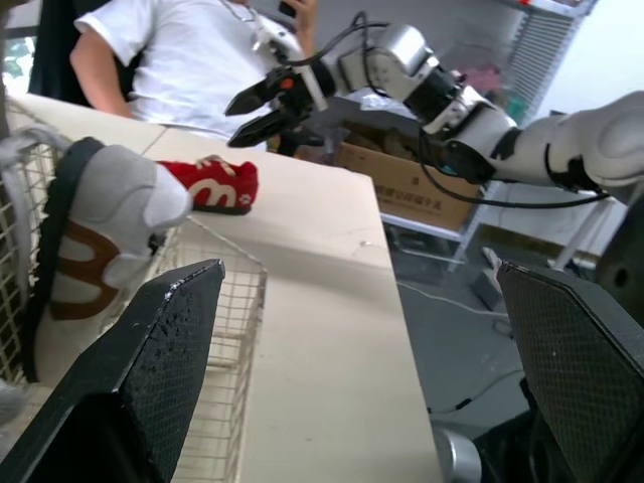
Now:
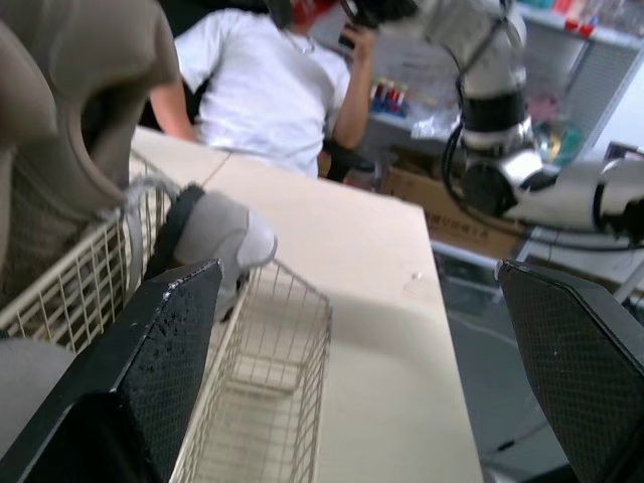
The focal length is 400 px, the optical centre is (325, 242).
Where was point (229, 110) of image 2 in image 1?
[166, 84]
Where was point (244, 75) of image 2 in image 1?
[179, 47]
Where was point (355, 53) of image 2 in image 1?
[297, 22]
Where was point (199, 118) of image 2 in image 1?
[134, 93]
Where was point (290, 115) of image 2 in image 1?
[232, 88]
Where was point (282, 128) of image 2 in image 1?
[224, 102]
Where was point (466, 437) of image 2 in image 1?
[414, 396]
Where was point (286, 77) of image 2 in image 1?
[225, 48]
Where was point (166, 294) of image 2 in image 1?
on the gripper
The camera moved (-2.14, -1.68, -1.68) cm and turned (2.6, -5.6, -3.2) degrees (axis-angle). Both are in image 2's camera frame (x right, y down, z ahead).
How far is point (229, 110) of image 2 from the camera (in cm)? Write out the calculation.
Match in image 1: (166, 84)
Lens distortion: small
With the camera's turn undone = (166, 84) rotated by (-2.6, 5.6, 3.2) degrees = (220, 102)
Parallax in x = 220 - 229 = -9 px, too small to triangulate
Estimated depth ~ 101.7 cm
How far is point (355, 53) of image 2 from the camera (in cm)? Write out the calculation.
Match in image 1: (297, 22)
Lens distortion: small
With the camera's turn undone = (297, 22) rotated by (-2.6, 5.6, 3.2) degrees = (348, 45)
Parallax in y = 45 - 53 = -8 px, too small to triangulate
Estimated depth ~ 103.6 cm
